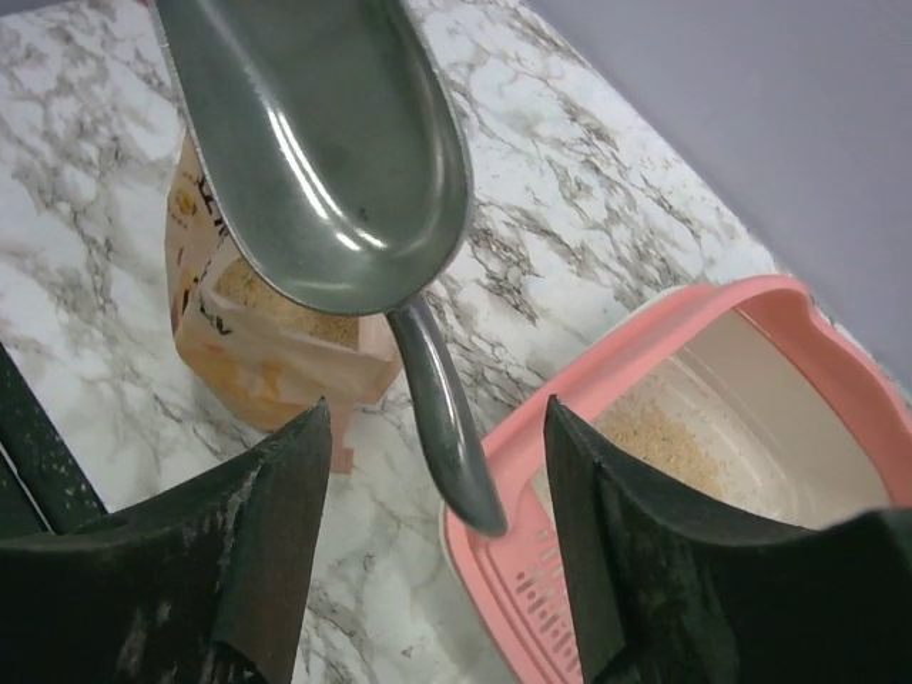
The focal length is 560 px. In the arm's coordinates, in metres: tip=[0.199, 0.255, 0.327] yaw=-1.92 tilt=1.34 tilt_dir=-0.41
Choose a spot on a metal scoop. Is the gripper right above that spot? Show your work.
Metal scoop: pixel (331, 143)
Where the gripper would land: (343, 550)
Gap right in the image ≈ -0.036 m
Gap up in the image ≈ 0.084 m
Image right, in the arm's axes = (cos(yaw), sin(yaw)) = (cos(-1.92), sin(-1.92)) = (-0.342, -0.940)
Image up, in the arm's axes = (-sin(yaw), cos(yaw)) = (0.940, -0.342)
Move = gap right * image right + gap up * image up = -0.036 * (-0.342, -0.940) + 0.084 * (0.940, -0.342) = (0.091, 0.005) m
New position = tip + move = (0.199, 0.255) + (0.091, 0.005) = (0.290, 0.260) m
Length of the move = sqrt(0.091^2 + 0.005^2) = 0.091 m
Lined up (within 0.02 m)? 0.091 >= 0.02, so no
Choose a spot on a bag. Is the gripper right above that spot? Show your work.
Bag: pixel (271, 355)
Where the gripper would land: (343, 550)
Gap right in the image ≈ -0.059 m
Gap up in the image ≈ 0.082 m
Image right, in the arm's axes = (cos(yaw), sin(yaw)) = (cos(-1.92), sin(-1.92)) = (-0.342, -0.940)
Image up, in the arm's axes = (-sin(yaw), cos(yaw)) = (0.940, -0.342)
Move = gap right * image right + gap up * image up = -0.059 * (-0.342, -0.940) + 0.082 * (0.940, -0.342) = (0.097, 0.027) m
New position = tip + move = (0.199, 0.255) + (0.097, 0.027) = (0.296, 0.282) m
Length of the move = sqrt(0.097^2 + 0.027^2) = 0.101 m
Lined up (within 0.02 m)? 0.101 >= 0.02, so no
